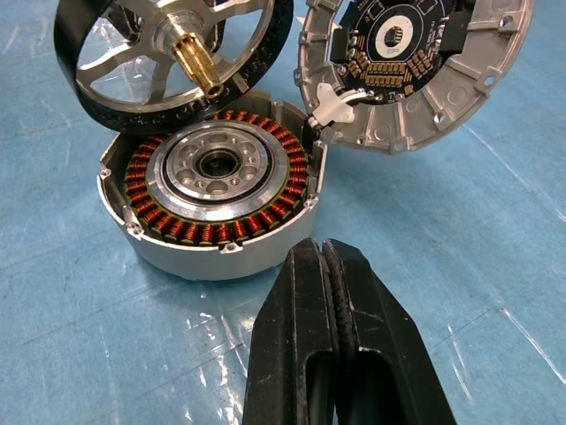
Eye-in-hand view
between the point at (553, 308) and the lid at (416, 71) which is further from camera the point at (553, 308)
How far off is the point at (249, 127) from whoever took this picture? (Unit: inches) 6.2 in
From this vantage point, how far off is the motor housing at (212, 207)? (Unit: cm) 13.4 cm
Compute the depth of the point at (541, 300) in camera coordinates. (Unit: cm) 15.2 cm
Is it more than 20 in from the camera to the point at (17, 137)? nope
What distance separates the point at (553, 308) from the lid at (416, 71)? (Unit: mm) 119 mm
